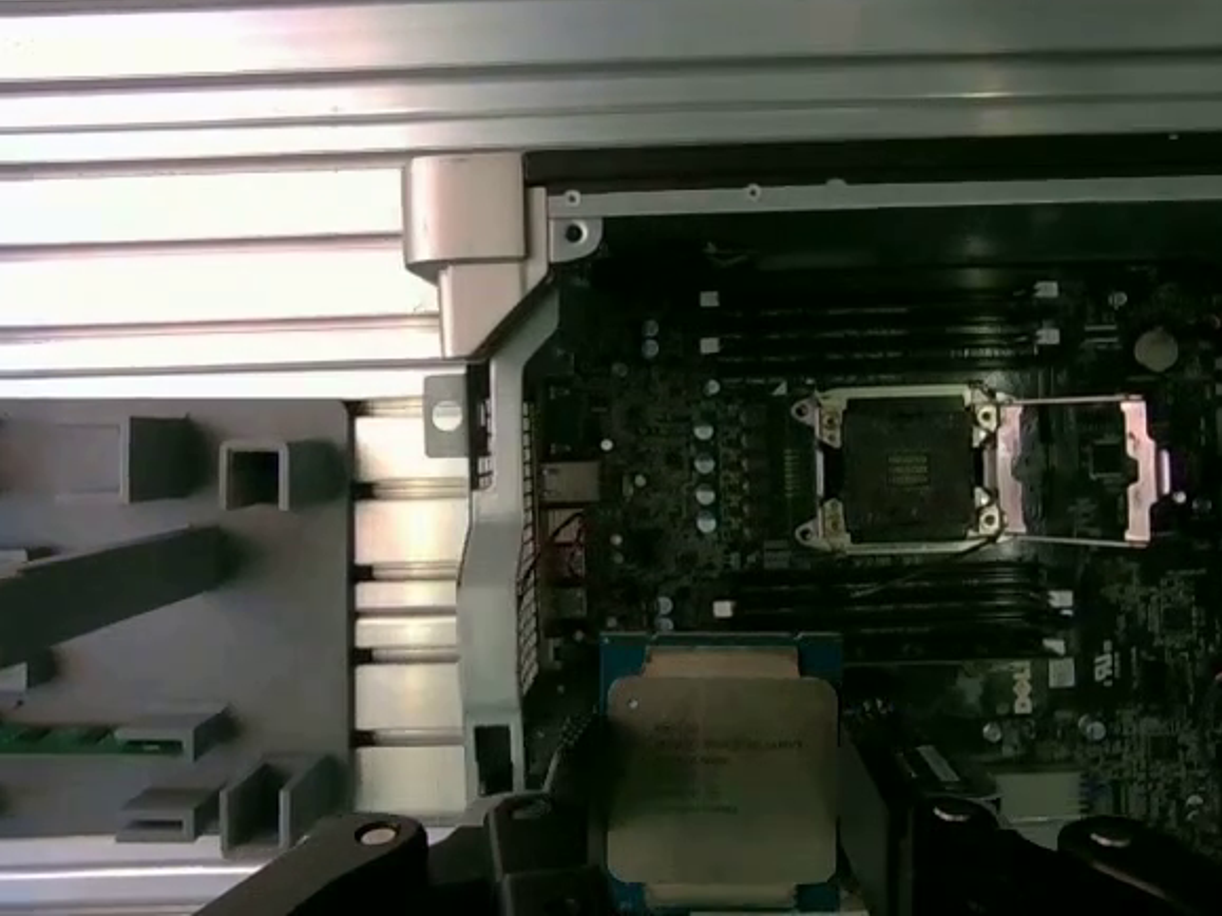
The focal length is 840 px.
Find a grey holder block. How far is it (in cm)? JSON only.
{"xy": [283, 794], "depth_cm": 35.6}
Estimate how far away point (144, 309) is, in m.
0.400
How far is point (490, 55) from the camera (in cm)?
39.9
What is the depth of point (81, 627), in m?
0.302
